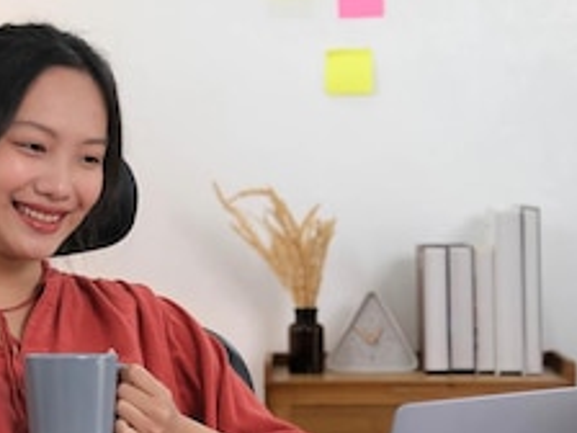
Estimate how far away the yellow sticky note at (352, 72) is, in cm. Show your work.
Opposite edges: (323, 72), (375, 72)
Real span: about 10.2 cm
Span in the image = 375 - 323 = 52 px
Focal length: about 1970 px
Distance = focal length * real span / span in the image = 1970 * 10.2 / 52 = 386.4 cm
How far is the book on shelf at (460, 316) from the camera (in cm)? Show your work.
Opposite edges: (461, 243), (464, 373)
Real span: about 24.3 cm
Span in the image = sqrt((464 - 461)^2 + (373 - 243)^2) = 130 px
Distance = focal length * real span / span in the image = 1970 * 24.3 / 130 = 368.2 cm
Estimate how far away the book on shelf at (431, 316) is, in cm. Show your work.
Opposite edges: (432, 243), (435, 373)
Real span: about 24.1 cm
Span in the image = sqrt((435 - 432)^2 + (373 - 243)^2) = 130 px
Distance = focal length * real span / span in the image = 1970 * 24.1 / 130 = 365.2 cm
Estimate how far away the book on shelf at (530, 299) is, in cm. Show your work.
Opposite edges: (529, 204), (532, 373)
Real span: about 31.1 cm
Span in the image = sqrt((532 - 529)^2 + (373 - 204)^2) = 169 px
Distance = focal length * real span / span in the image = 1970 * 31.1 / 169 = 362.5 cm
